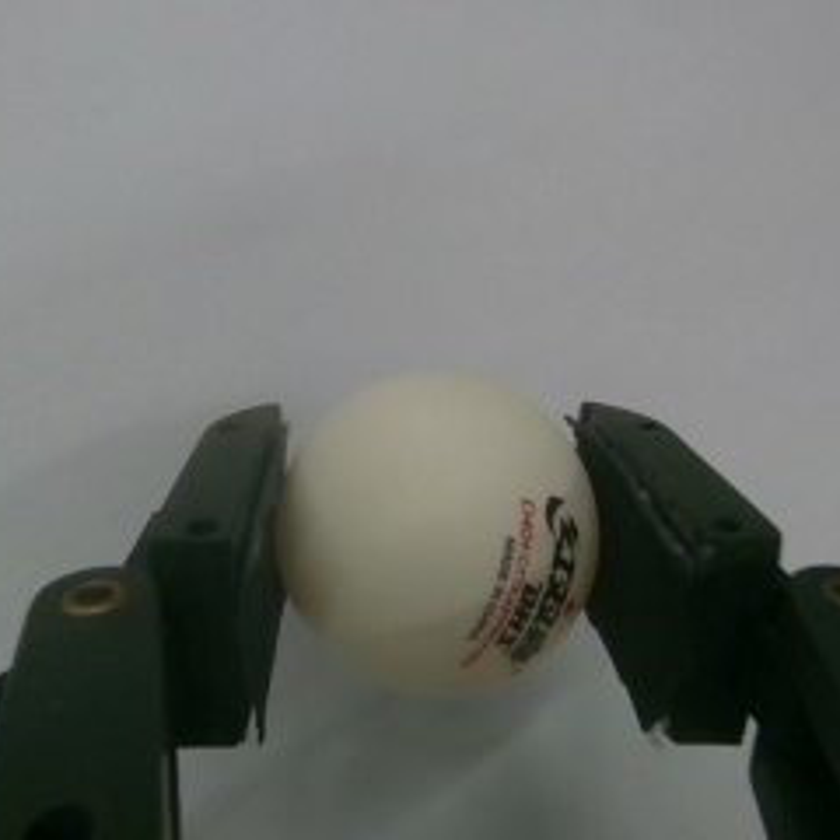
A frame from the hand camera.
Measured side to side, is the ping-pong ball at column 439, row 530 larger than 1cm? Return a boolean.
True

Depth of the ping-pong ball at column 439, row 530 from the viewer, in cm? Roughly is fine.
8cm.

